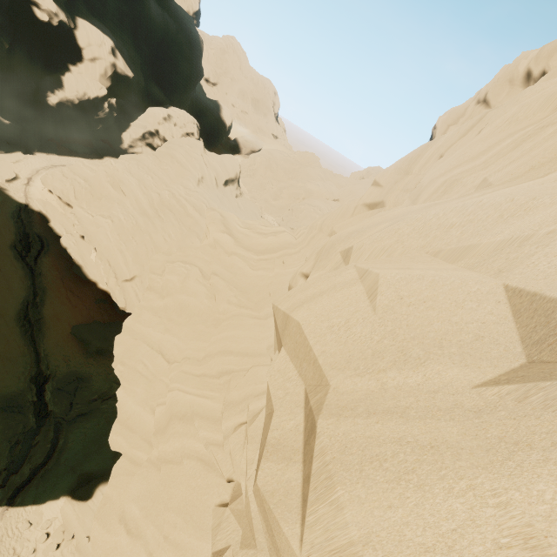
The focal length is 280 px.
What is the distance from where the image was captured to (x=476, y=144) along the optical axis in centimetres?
589

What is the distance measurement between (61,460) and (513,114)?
33.9m

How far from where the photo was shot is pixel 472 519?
111cm

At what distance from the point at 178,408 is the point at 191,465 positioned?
6.11ft

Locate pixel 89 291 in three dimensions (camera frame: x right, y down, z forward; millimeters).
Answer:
(-22323, 1488, 32844)

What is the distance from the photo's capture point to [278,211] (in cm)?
6925

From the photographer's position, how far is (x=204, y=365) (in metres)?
10.8

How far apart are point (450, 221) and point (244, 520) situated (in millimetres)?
4716

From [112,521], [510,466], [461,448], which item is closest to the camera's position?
[510,466]

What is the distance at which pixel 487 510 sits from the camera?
109 centimetres

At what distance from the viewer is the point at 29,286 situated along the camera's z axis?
30.4 metres

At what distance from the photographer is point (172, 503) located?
7.32 metres

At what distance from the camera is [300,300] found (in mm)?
3498

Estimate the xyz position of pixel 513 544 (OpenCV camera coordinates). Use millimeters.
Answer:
(842, 950, 996)

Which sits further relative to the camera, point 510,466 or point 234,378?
point 234,378

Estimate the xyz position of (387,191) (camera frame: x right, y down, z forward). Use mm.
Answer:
(3701, -2964, 9438)

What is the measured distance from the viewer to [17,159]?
133 feet

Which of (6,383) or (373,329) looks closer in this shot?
(373,329)

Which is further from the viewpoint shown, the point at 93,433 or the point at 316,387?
the point at 93,433

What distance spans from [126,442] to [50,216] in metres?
37.8

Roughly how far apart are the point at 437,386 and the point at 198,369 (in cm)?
1048

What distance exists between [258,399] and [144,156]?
146 ft

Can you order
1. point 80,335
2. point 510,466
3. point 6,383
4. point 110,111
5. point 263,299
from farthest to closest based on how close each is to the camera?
point 110,111, point 80,335, point 6,383, point 263,299, point 510,466
